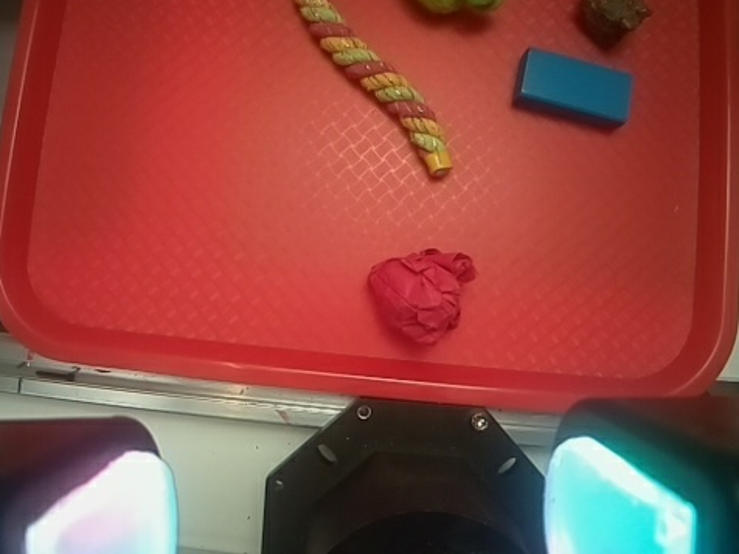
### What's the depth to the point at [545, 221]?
0.296 metres

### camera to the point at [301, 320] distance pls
0.292 metres

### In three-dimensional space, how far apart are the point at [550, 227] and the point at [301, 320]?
0.152 metres

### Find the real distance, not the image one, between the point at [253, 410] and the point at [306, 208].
0.122 metres

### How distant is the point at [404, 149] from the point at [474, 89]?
0.054 metres

